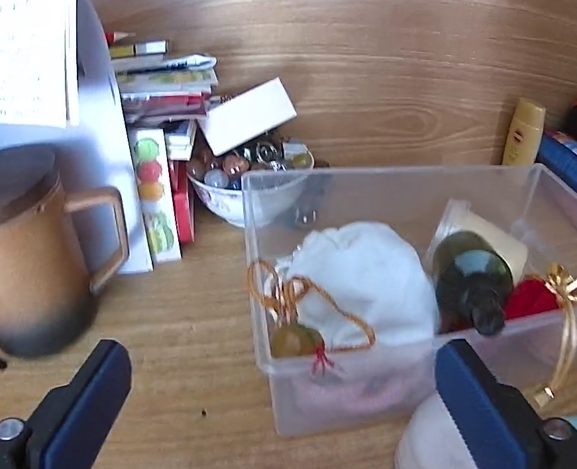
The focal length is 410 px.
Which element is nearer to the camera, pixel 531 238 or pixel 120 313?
pixel 120 313

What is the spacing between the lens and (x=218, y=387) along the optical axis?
0.224 metres

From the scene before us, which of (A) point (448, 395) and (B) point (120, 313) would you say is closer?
(A) point (448, 395)

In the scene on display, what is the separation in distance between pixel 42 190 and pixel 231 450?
0.170m

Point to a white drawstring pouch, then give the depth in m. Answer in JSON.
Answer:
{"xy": [364, 275], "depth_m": 0.187}

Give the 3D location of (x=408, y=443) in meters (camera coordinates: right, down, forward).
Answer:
(0.056, 0.097, 0.167)

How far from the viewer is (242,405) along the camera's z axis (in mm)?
215

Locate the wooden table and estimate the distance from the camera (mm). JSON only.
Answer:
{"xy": [185, 441], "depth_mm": 193}

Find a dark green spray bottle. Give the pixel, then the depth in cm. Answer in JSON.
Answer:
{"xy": [473, 275], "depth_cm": 18.0}

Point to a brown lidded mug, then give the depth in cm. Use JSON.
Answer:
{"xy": [19, 248], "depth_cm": 18.2}

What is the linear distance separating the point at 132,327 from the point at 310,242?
136 mm

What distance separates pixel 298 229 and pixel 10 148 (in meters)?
0.223

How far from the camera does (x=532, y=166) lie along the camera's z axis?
304 mm

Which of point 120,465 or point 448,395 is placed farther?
point 120,465

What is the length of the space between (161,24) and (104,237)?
193mm

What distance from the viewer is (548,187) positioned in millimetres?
296

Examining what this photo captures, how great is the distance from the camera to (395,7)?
1.116 ft

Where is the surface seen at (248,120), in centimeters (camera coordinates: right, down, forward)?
(-3.0, -8.8, 30.4)

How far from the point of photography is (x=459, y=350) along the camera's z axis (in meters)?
0.099

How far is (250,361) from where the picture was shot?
0.787 feet

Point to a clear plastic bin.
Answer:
[417,191]

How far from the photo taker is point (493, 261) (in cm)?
18.3
